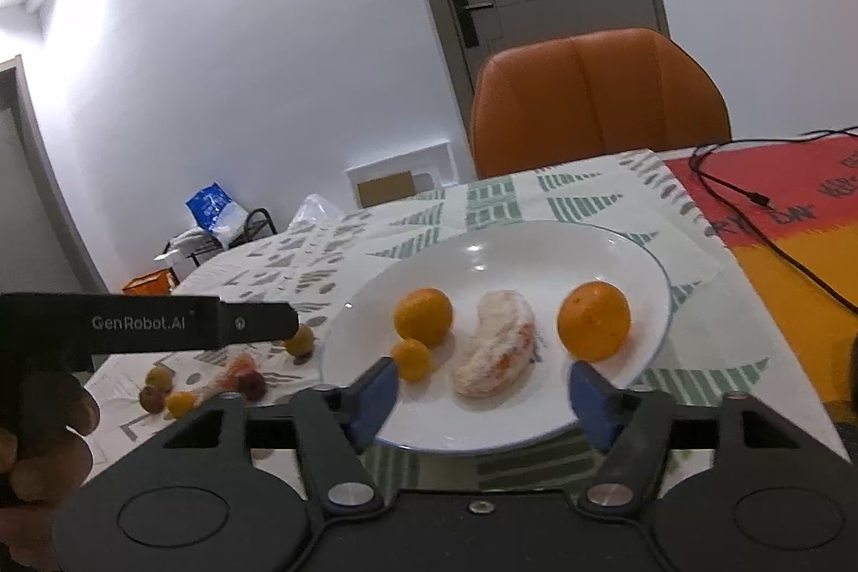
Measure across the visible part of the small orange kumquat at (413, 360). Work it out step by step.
True span: about 2.8 cm
Edges: (406, 339), (421, 383)
Apparent span = sqrt((421 - 406)^2 + (383 - 339)^2) = 46 px
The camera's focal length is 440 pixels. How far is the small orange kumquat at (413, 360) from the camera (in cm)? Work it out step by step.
Depth = focal length * true span / apparent span = 440 * 2.8 / 46 = 26.8 cm
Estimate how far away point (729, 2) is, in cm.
95.8
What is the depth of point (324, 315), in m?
0.367
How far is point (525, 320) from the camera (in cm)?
25.4
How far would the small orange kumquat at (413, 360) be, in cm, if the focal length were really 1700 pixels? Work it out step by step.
Depth = focal length * true span / apparent span = 1700 * 2.8 / 46 = 103.5 cm
